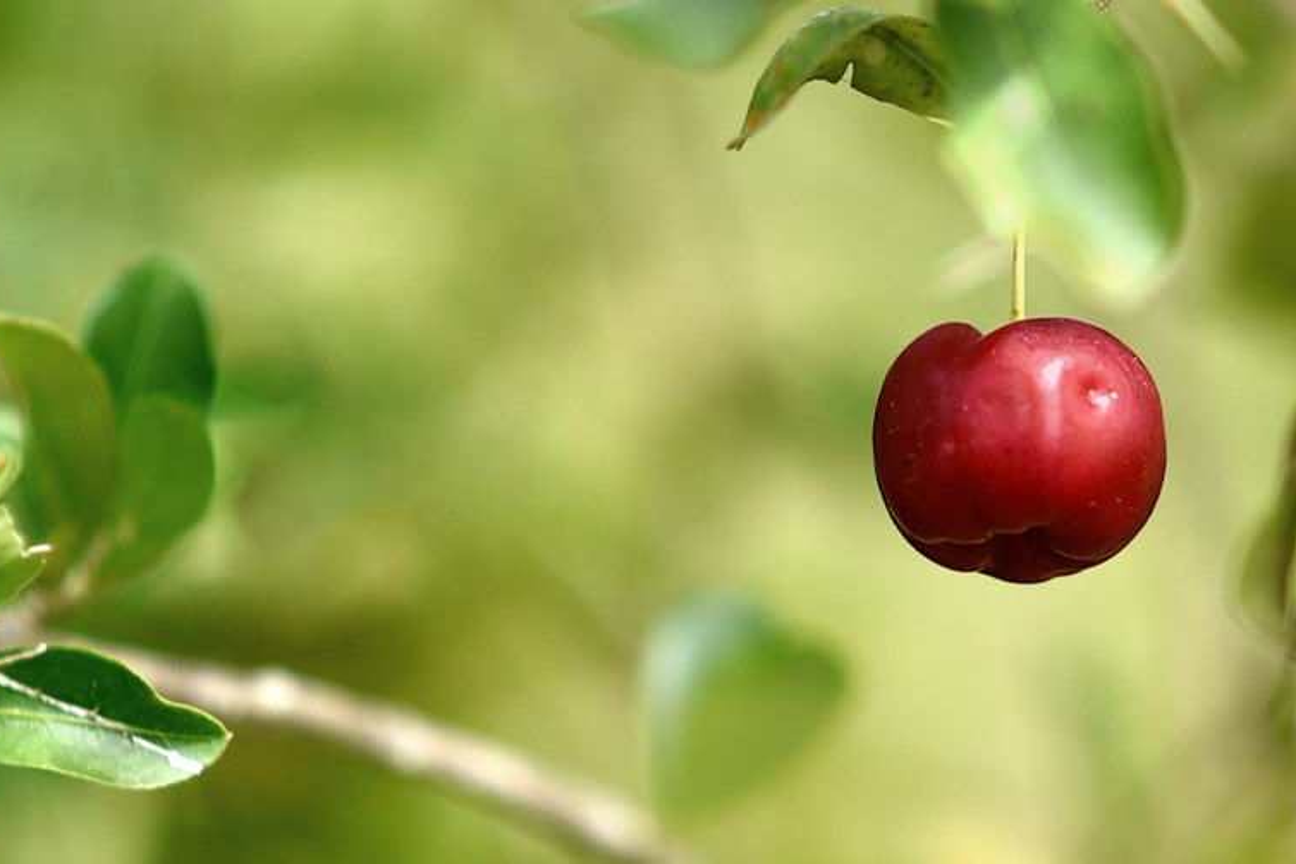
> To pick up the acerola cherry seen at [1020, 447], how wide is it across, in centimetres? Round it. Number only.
2
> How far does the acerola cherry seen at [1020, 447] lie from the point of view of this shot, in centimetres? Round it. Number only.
19
